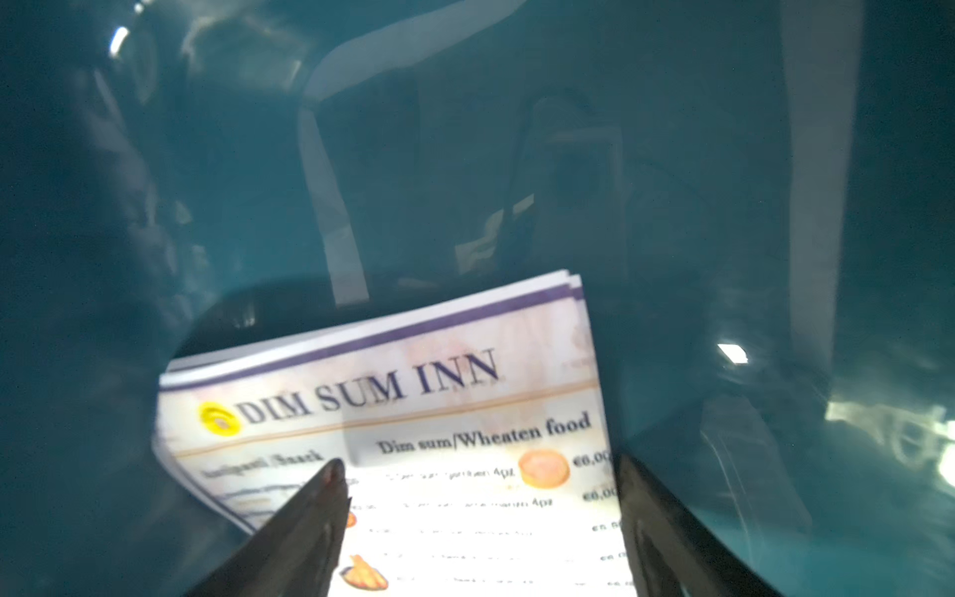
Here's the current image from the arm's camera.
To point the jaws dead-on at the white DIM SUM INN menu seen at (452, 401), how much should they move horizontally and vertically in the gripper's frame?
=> Left 0.8 cm; up 2.1 cm
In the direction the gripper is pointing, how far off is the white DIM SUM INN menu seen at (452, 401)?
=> 0.8 cm
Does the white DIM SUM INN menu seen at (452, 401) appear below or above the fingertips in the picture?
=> Above
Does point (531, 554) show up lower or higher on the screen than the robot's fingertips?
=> Lower
